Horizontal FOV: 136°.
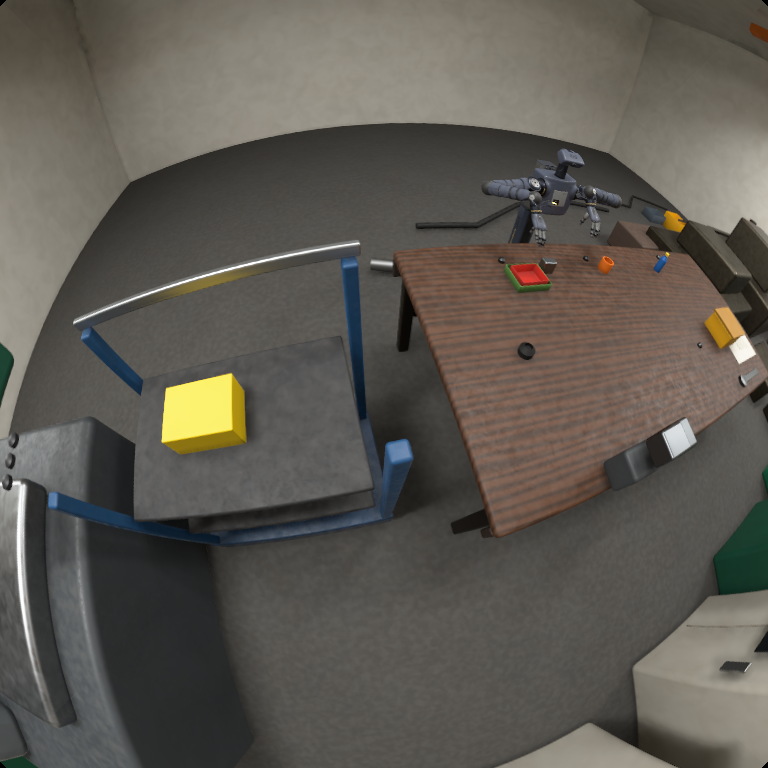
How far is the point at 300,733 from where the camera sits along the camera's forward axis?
3.520ft

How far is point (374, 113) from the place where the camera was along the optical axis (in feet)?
16.756

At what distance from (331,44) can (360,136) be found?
2.137 m

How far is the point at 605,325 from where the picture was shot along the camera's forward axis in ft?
4.887

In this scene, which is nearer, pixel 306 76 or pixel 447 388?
pixel 447 388

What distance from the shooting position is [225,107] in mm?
4143

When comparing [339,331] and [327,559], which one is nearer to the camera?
[327,559]

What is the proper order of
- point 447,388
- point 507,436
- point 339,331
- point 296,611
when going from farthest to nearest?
point 339,331
point 296,611
point 447,388
point 507,436

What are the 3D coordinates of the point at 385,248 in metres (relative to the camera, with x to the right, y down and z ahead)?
(0.015, -1.328, 2.996)

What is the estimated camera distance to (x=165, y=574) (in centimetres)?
111.5

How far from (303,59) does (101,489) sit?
705.6cm

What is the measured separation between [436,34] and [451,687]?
8.884 metres

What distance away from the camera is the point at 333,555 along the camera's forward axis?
1688 millimetres

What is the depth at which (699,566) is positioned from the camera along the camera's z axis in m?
1.464

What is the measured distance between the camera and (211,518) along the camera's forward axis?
47.39 inches

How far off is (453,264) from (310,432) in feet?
3.921

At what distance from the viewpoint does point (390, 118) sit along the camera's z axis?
5.269 metres

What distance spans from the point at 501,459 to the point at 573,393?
49.2cm

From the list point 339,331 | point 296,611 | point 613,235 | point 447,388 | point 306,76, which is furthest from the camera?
point 306,76

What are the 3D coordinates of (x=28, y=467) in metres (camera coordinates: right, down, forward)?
(-1.566, 0.368, 0.770)

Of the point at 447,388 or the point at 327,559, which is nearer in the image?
the point at 447,388

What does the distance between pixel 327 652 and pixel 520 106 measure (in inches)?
376.12

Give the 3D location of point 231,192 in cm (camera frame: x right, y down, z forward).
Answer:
(-218.4, -274.3, 373.4)
